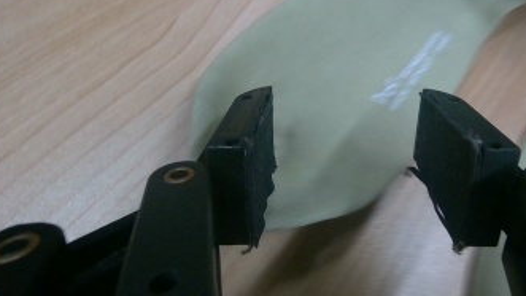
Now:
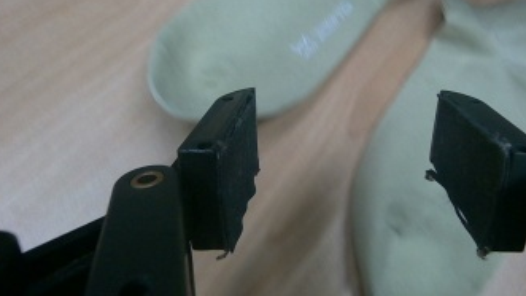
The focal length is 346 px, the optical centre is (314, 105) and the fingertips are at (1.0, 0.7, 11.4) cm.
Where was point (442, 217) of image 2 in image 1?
out of view
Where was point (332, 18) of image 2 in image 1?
[426, 53]
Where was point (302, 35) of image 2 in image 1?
[387, 79]
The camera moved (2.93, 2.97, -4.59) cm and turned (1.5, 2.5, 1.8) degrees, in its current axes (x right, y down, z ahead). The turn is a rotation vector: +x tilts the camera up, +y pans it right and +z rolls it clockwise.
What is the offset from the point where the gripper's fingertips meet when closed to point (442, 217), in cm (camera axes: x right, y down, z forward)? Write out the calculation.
Same point in image 1: out of view, so can't triangulate
Estimated depth ≈ 15.2 cm
Right of the camera = (x - centre x) * depth / focal length = (442 - 314) * 15.2 / 346 = 5.6 cm
Down from the camera = (y - centre y) * depth / focal length = (217 - 105) * 15.2 / 346 = 4.9 cm
Offset = (right, down, depth) - fingertips = (5.6, 4.9, 15.2) - (1.0, 0.7, 11.4) = (4.6, 4.2, 3.8) cm
Would the fingertips close on that exact spot? no
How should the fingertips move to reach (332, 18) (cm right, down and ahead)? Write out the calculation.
Same point in image 1: (426, 53)
Lens distortion: small
Without the rotation = (426, 53) rotated by (-1.5, -2.5, -1.8) degrees = (408, 60)
Shift in x = 408 - 332 = 76 px
Pixels from centre = 408 - 314 = 94 px
Depth = (focal length * move right - pixels from centre * move ahead) / shift = (346 * 2.93 - 94 * (-4.59)) / 76 = (1013.78 - (-431.46)) / 76 = 1445.24 / 76 = 19.0 cm
Right of the camera = (x - centre x) * depth / focal length = (332 - 314) * 19.0 / 346 = 1.0 cm
Down from the camera = (y - centre y) * depth / focal length = (18 - 105) * 19.0 / 346 = -4.8 cm
Offset = (right, down, depth) - fingertips = (1.0, -4.8, 19.0) - (1.0, 0.7, 11.4) = (0.0, -5.5, 7.6) cm
Would the fingertips close on that exact spot? no
